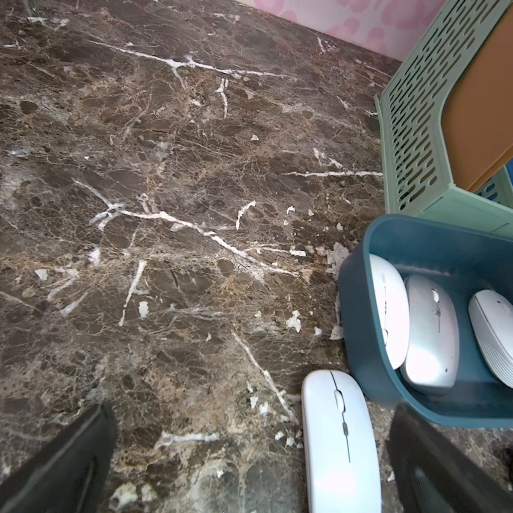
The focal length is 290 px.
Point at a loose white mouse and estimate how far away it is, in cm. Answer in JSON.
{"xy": [337, 443], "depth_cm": 21.1}
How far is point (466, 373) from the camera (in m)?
0.294
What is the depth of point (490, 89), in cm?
26.4
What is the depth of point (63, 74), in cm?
31.9
